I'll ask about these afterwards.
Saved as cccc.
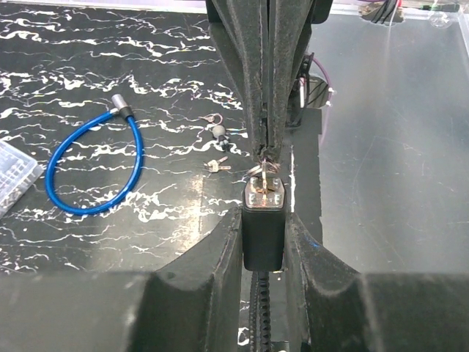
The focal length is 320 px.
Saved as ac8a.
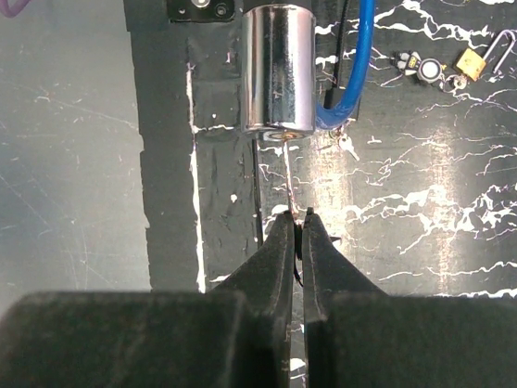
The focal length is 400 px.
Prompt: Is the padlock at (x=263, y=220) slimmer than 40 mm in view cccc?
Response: yes

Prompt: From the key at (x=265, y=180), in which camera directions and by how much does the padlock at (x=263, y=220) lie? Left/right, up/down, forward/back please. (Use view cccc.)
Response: 1 mm left, 16 mm down, 7 mm back

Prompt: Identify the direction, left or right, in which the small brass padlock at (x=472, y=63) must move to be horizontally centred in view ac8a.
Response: left

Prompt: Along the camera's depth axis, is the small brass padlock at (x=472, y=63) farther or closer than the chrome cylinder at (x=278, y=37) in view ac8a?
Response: farther

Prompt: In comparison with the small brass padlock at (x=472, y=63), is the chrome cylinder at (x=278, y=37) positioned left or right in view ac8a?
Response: left

